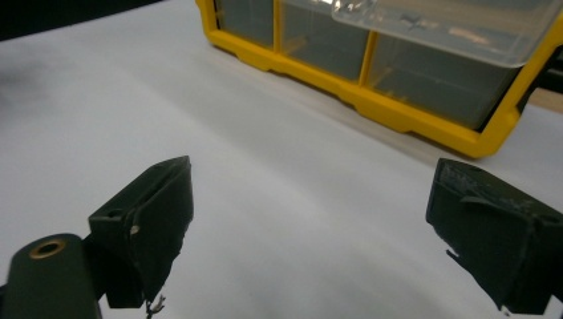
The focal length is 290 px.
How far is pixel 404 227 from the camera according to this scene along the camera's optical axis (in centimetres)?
21.5

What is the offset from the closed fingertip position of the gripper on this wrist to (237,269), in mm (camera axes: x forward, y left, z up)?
(81, 38, -65)

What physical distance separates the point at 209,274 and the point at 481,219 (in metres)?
0.165

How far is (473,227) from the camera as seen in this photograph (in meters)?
0.076

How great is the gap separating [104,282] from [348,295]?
15.3cm

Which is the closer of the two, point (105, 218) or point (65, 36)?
point (105, 218)

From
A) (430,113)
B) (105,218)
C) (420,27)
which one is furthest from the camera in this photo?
(430,113)

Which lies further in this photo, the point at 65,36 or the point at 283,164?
the point at 65,36

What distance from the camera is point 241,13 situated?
37.3cm

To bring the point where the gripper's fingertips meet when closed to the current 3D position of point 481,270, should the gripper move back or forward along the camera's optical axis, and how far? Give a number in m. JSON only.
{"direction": "back", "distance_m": 0.038}

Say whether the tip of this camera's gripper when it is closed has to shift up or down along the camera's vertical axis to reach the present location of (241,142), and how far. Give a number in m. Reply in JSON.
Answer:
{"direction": "up", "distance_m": 0.025}

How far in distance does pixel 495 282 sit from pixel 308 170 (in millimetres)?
190

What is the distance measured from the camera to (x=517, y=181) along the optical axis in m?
0.247

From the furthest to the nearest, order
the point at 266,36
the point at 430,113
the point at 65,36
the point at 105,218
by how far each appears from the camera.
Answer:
the point at 65,36
the point at 266,36
the point at 430,113
the point at 105,218

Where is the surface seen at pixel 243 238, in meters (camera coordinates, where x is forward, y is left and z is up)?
(0.209, 0.027, -0.057)

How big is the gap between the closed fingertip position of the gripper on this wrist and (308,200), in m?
0.125

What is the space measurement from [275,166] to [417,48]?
16.4 centimetres

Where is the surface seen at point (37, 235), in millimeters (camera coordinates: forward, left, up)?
(210, 178, -55)

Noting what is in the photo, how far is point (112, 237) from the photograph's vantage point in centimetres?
6.3

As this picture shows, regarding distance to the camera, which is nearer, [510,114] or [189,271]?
[189,271]

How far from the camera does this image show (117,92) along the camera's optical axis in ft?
1.134

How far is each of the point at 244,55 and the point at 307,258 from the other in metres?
0.290

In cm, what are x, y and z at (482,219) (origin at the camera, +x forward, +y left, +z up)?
(7.3, -5.2, -1.5)

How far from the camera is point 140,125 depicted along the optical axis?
0.301 meters

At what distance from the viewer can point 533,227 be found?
2.40 inches

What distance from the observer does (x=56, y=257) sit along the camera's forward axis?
0.058 meters
